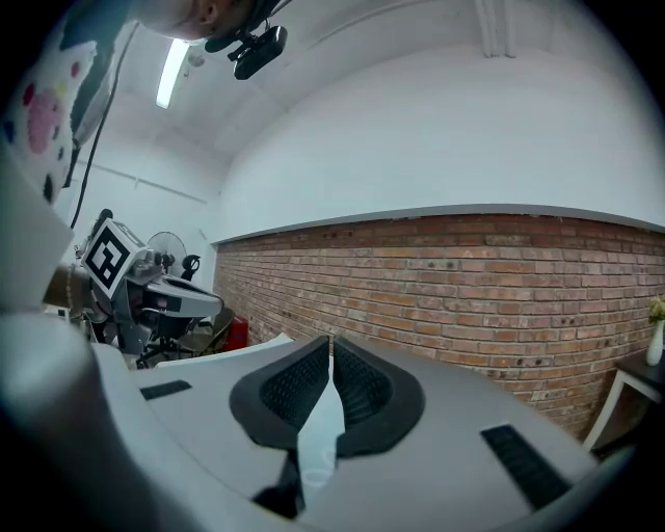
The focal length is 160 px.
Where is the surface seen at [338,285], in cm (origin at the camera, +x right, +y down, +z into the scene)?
(3.8, 13.4, 93.9)

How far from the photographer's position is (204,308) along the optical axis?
167 mm

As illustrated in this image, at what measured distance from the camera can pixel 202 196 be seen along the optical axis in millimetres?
2184

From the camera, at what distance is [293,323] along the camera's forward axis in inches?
43.48

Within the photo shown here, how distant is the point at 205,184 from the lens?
219.5 centimetres

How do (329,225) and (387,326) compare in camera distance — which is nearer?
(387,326)

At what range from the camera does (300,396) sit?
0.249 feet

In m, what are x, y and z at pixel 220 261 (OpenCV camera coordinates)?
(-1.775, -0.028, 2.215)

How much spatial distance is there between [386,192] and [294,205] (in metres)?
0.64

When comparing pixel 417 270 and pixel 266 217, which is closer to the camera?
pixel 417 270

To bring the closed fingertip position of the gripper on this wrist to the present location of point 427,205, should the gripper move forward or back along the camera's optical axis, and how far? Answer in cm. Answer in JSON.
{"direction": "forward", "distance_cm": 47.7}

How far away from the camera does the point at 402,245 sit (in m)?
0.76

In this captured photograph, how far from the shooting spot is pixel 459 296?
1.893 feet

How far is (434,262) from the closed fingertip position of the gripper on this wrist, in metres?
0.74

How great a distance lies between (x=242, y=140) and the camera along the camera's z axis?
203.0 cm

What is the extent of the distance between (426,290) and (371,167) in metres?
0.68

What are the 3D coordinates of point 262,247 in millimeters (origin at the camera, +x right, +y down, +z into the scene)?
(-694, -153, 1492)

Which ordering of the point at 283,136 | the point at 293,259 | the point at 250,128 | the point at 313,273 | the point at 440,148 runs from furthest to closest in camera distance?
the point at 250,128
the point at 283,136
the point at 293,259
the point at 313,273
the point at 440,148

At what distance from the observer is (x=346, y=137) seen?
883 millimetres

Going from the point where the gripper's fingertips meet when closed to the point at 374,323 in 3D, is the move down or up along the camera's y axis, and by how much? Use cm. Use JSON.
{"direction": "down", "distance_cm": 26.5}

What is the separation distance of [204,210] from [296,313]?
262.7 centimetres

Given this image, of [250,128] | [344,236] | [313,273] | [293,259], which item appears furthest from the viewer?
[250,128]

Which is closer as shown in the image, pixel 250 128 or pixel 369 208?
pixel 369 208

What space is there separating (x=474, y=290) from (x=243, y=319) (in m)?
1.91

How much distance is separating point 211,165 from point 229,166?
34.8 cm

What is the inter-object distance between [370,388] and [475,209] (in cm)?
78.3

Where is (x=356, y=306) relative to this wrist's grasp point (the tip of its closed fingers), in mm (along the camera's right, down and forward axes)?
(146, 186, 745)
